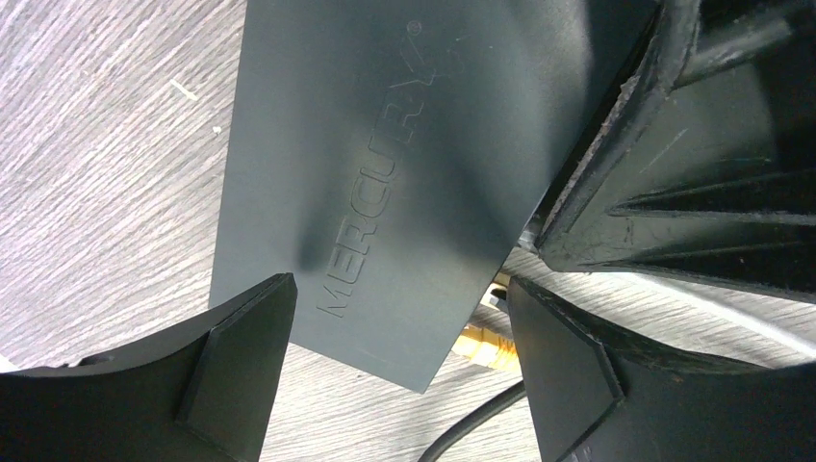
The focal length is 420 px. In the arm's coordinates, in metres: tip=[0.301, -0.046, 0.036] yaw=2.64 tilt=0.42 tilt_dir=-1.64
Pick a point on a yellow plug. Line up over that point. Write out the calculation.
Yellow plug: pixel (480, 346)
Going straight down, the gripper lands at: (400, 279)
Offset right in the image: about 0.031 m
Offset up in the image: about -0.036 m
Image right, in the arm's axes = (cos(yaw), sin(yaw)) = (cos(2.64), sin(2.64)) = (-0.877, 0.481)
Image up, in the arm's axes = (-sin(yaw), cos(yaw)) = (-0.481, -0.877)
Move = offset right * image right + offset up * image up = 0.031 * (-0.877, 0.481) + (-0.036) * (-0.481, -0.877) = (-0.010, 0.046) m
Target = tip + move = (0.301, -0.046) + (-0.010, 0.046) = (0.291, 0.000) m
Distance to move = sqrt((-0.010)^2 + 0.046^2) = 0.047 m
Already lined up (within 0.02 m)? 0.047 >= 0.02, so no
